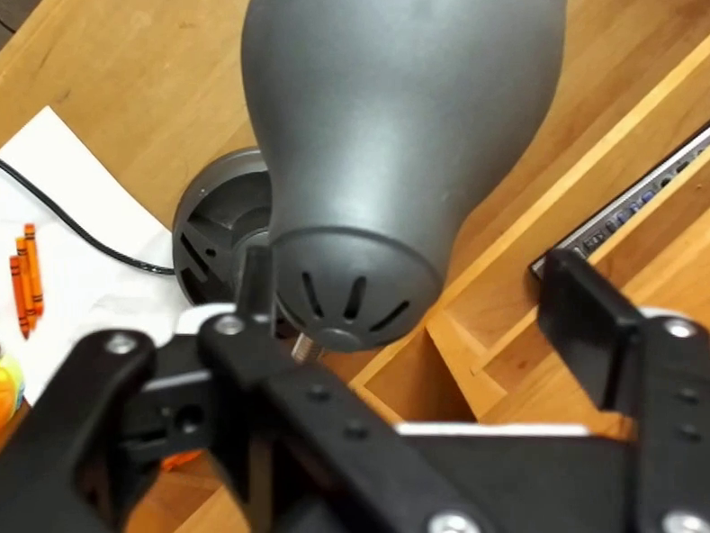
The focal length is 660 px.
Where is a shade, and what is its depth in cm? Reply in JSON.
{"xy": [405, 47], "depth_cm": 19.7}
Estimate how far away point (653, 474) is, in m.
0.076
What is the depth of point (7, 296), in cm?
60.5
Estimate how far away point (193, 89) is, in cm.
56.8
